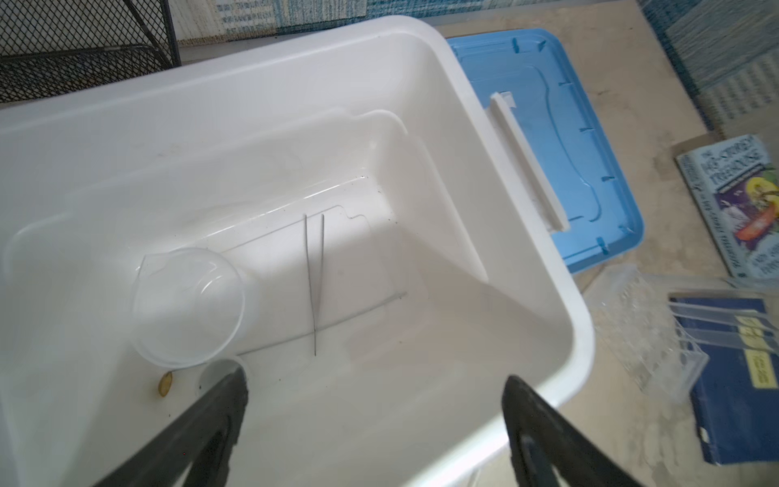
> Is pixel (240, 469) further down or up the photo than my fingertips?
down
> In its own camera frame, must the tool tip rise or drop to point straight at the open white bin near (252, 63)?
up
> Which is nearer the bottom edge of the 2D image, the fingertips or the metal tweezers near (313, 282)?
the fingertips
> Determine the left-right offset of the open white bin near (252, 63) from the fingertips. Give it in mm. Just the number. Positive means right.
-66
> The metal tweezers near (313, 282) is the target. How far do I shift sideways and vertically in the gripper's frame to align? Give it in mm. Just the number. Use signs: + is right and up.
[-63, -89]
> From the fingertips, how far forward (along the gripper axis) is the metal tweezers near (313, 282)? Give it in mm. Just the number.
184
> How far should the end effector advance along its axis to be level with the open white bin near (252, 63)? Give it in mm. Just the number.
120
